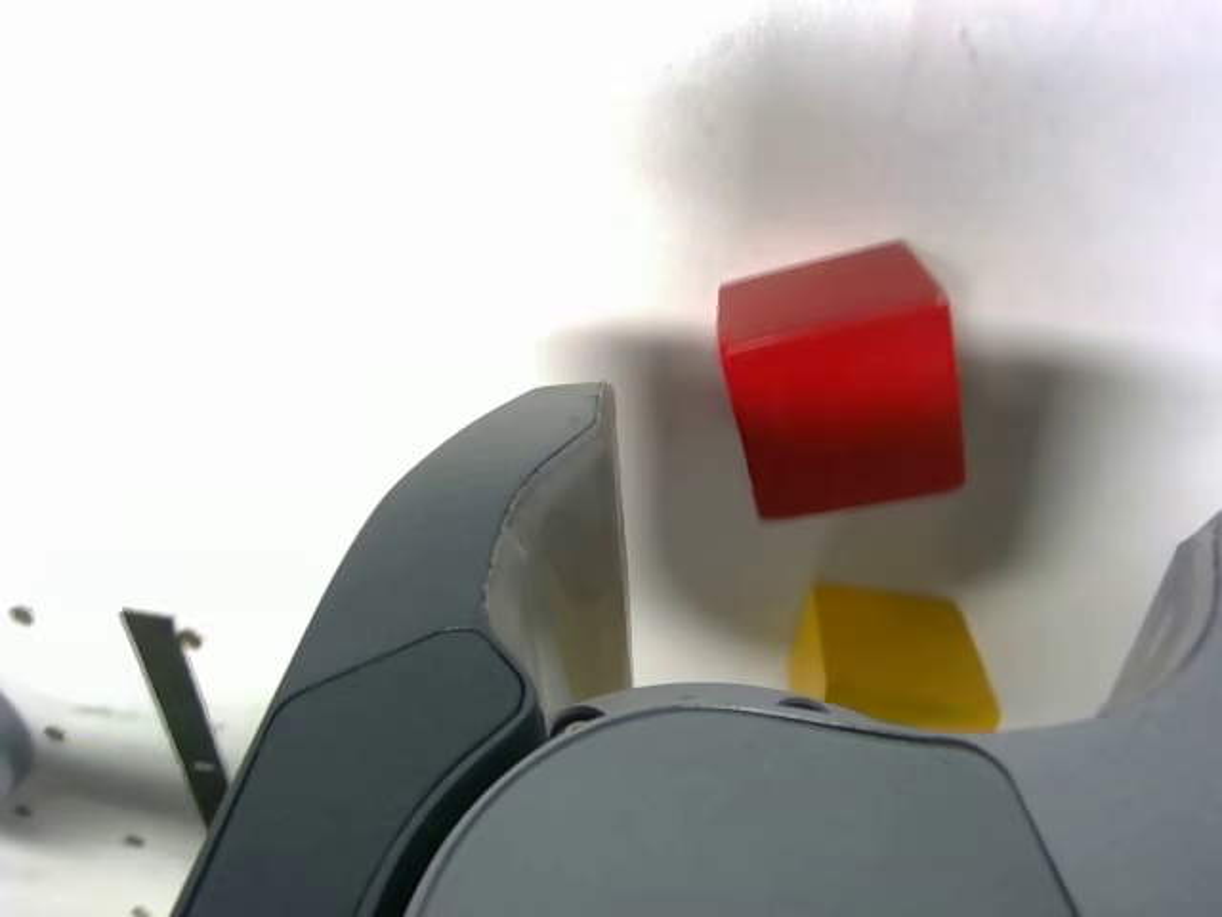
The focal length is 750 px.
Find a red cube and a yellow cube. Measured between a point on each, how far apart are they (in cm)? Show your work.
Red cube: pixel (837, 344), depth ≈ 13.5 cm
Yellow cube: pixel (892, 658), depth ≈ 18.4 cm
Gap in the image plane ≈ 7.6 cm
Depth gap = 18.4 − 13.5 = 4.9 cm
Distance = √(gap in the image plane² + depth gap²) = √(7.6² + 4.9²) = 9.0 cm
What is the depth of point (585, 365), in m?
0.18
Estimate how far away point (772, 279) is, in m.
0.16
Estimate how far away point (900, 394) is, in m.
0.14
